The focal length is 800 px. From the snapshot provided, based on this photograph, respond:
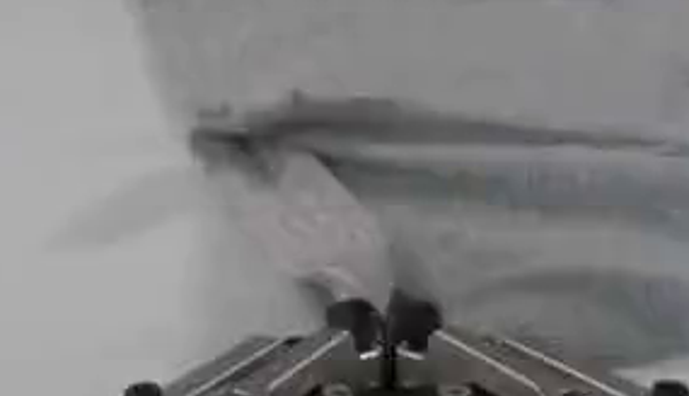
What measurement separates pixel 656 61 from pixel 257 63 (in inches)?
8.79

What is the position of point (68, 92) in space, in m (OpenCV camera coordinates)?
(-0.112, -0.043, 0.320)

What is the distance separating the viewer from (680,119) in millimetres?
381

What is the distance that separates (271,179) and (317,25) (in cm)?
13.8

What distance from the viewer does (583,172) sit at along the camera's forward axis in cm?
29.8

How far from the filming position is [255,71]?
357mm

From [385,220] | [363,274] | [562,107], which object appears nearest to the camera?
[363,274]

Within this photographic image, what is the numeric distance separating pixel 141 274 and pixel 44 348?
1.51 inches

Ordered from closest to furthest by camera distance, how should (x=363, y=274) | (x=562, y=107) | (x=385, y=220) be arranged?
(x=363, y=274), (x=385, y=220), (x=562, y=107)

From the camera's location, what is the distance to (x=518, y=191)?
11.64 inches

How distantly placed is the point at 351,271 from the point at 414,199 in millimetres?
60

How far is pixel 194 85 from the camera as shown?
339mm

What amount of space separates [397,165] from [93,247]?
0.366ft

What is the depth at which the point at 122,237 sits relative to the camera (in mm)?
259

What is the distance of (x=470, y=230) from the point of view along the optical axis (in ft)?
0.91

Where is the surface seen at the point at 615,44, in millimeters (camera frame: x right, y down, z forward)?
(152, -87, 444)

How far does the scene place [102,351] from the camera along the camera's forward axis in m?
0.22

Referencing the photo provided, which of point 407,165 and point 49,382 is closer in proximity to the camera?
point 49,382

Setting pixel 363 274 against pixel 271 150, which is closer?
pixel 363 274

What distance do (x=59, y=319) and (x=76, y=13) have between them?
19.8 centimetres

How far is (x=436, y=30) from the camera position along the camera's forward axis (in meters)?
0.42

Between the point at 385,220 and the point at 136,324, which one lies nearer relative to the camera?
the point at 136,324

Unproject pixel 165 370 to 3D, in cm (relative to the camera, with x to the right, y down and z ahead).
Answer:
(-4.9, 4.6, 22.2)
